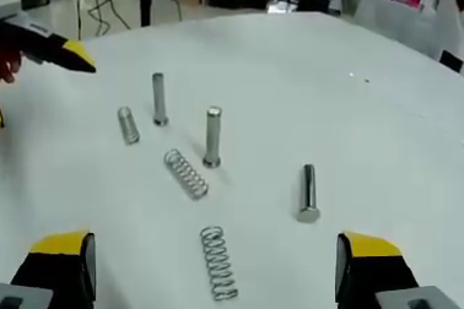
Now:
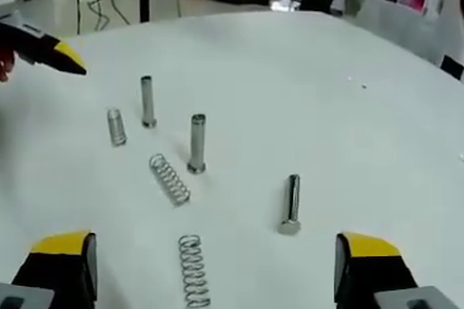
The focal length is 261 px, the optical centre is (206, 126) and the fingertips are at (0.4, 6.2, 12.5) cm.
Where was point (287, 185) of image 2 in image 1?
[302, 175]
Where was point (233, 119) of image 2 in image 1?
[243, 115]
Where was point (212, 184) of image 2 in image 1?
[229, 178]
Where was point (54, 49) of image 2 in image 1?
[63, 48]
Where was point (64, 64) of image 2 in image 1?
[73, 62]
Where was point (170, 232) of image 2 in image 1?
[188, 226]
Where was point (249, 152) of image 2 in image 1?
[262, 146]
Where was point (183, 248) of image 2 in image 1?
[206, 240]
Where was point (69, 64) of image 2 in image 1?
[78, 62]
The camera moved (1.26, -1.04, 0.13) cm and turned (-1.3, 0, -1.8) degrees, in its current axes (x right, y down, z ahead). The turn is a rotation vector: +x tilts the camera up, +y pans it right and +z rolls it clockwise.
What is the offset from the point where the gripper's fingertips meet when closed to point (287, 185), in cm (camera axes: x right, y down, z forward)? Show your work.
Match in image 1: (302, 175)
Lens distortion: too large to triangulate
Estimated depth ~ 22.5 cm
Right of the camera ~ 7.3 cm
Down from the camera ~ 5.4 cm
Offset = (right, down, depth) - fingertips = (7.3, 5.4, 22.5) - (0.4, 6.2, 12.5) = (6.9, -0.8, 10.0) cm
Between the fingers? no
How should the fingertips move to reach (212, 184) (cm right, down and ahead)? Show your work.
Match in image 1: (229, 178)
Lens distortion: small
Corrected for the turn = (229, 178) rotated by (1.3, 0, 1.8) degrees = (227, 173)
Parallax in x = 227 - 212 = 15 px
Pixels from centre = 227 - 206 = 21 px
Depth = (focal length * move right - pixels from centre * move ahead) / parallax = (261 * 1.26 - 21 * 0.13) / 15 = (328.86 - 2.73) / 15 = 326.13 / 15 = 21.7 cm
Right of the camera = (x - centre x) * depth / focal length = (212 - 206) * 21.7 / 261 = 0.5 cm
Down from the camera = (y - centre y) * depth / focal length = (184 - 126) * 21.7 / 261 = 4.8 cm
Offset = (right, down, depth) - fingertips = (0.5, 4.8, 21.7) - (0.4, 6.2, 12.5) = (0.1, -1.4, 9.2) cm
Between the fingers? no
